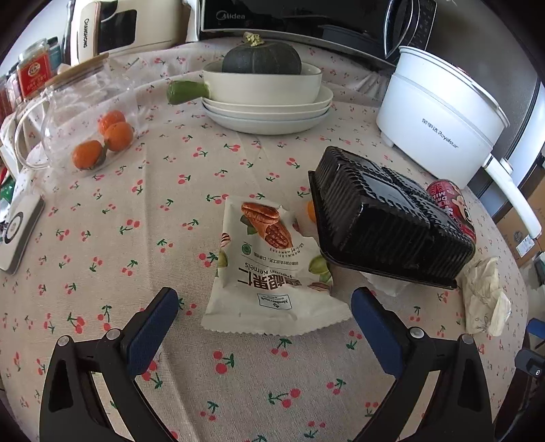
Of the spot at pixel (135, 338) and the spot at pixel (256, 195), the one in front from the camera's view is the spot at pixel (135, 338).
Of the spot at pixel (143, 189) and the spot at pixel (309, 142), the one in front from the camera's view is the spot at pixel (143, 189).
A straight line from the spot at pixel (143, 189) to the spot at pixel (135, 338) would be 13.6 cm long.
The 3D distance between the spot at pixel (256, 195) and the spot at pixel (389, 116) comes to 27.0 cm.
Measured from the camera, the spot at pixel (402, 110) is 22.4 cm away.
The camera is separated from the spot at pixel (389, 116) by 25.7 cm.
The spot at pixel (194, 249) sits 13.4 cm from the camera.
